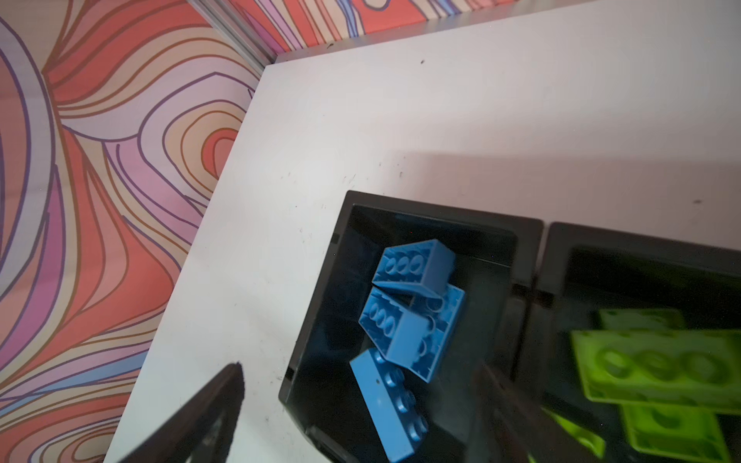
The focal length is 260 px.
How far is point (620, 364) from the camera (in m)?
0.134
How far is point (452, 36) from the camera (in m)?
0.279
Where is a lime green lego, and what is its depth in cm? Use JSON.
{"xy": [636, 367], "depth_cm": 13.1}
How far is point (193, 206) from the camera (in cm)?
47.6
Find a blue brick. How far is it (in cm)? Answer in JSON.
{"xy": [400, 425], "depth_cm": 17.1}
